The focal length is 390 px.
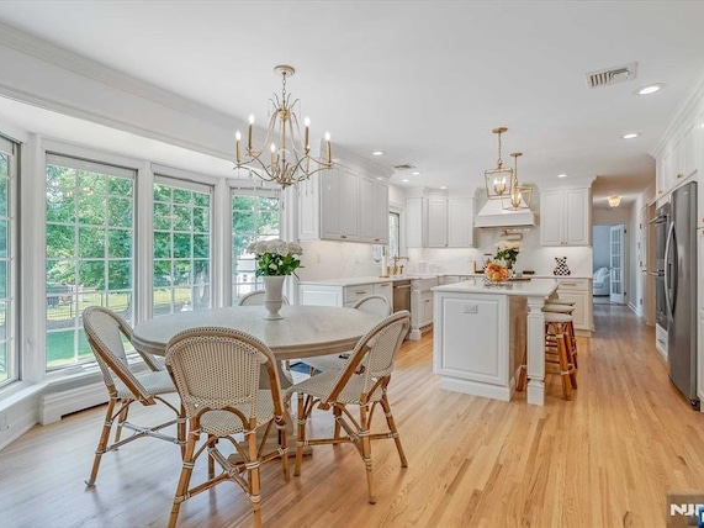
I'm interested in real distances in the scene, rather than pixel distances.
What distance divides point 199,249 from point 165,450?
2.25 metres

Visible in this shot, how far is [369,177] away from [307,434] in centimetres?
362

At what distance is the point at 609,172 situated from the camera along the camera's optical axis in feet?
19.2

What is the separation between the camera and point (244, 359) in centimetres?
159

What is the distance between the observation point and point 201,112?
3359 millimetres

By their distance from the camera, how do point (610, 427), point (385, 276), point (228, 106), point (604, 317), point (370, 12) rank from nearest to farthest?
point (370, 12)
point (610, 427)
point (228, 106)
point (385, 276)
point (604, 317)

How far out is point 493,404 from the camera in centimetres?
323

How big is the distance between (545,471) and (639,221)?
8.00m

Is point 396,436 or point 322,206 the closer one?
point 396,436

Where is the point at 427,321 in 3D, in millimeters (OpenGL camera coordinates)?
(1190, -912, -6276)

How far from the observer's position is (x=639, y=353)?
4858mm

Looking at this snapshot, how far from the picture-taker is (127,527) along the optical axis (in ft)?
5.65

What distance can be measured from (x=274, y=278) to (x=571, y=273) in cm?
594

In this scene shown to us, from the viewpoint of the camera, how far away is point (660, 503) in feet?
6.19

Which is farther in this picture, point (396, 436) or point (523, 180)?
point (523, 180)

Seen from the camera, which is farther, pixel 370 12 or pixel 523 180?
pixel 523 180

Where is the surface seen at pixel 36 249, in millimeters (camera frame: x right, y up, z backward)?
(-2347, 104, -2923)

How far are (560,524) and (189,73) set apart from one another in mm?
3369

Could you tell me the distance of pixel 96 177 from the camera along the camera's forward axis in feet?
11.1

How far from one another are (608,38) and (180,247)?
3.85 metres

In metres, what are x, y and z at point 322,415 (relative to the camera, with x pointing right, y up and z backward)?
(-0.23, -1.15, -2.99)

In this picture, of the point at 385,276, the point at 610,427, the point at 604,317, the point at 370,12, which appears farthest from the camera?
the point at 604,317

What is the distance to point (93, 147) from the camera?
3.24 meters
